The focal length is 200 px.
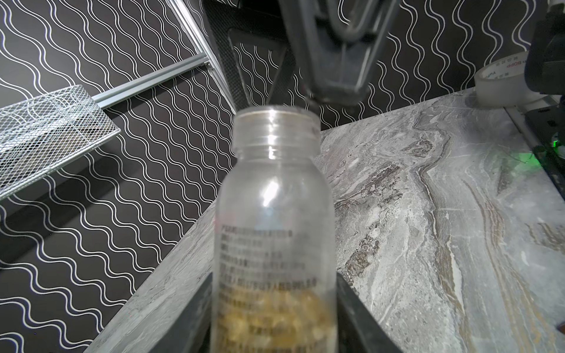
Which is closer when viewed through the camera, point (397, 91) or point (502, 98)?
point (502, 98)

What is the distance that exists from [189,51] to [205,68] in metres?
0.074

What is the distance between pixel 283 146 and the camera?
0.073 m

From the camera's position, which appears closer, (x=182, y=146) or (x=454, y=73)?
(x=454, y=73)

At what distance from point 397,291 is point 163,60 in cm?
82.5

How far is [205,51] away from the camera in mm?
761

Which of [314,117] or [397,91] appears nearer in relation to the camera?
[314,117]

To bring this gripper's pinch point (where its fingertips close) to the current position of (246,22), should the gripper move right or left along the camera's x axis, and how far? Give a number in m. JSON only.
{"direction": "left", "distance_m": 0.018}

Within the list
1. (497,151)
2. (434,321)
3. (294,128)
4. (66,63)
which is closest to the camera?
(294,128)

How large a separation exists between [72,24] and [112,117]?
23.3 cm

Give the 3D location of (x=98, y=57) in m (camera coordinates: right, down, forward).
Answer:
(-0.491, -0.276, 0.539)

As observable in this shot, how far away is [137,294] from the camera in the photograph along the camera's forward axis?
47.2 cm

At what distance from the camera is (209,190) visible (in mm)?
714

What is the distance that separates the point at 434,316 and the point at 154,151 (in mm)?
696

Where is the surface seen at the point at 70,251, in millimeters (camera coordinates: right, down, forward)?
(-471, 184, 449)

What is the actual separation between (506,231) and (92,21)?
0.931m

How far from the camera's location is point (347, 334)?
0.073 meters

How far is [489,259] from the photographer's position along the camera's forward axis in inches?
7.84

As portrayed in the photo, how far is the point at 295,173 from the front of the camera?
7.2 centimetres

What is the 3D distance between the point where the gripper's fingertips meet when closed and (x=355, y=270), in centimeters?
20.7

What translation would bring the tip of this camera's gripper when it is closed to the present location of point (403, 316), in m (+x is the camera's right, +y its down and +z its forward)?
(0.128, 0.091, 0.105)

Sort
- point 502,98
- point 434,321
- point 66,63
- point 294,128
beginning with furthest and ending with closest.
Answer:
1. point 66,63
2. point 502,98
3. point 434,321
4. point 294,128

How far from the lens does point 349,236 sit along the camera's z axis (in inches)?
11.87

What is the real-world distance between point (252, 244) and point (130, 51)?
2.533 feet

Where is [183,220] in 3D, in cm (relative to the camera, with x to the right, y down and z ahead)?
(-30.3, 16.5, 63.3)

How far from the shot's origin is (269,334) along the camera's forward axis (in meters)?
0.060

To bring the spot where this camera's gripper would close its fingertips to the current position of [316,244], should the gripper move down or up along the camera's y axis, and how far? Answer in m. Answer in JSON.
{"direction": "up", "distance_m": 0.025}
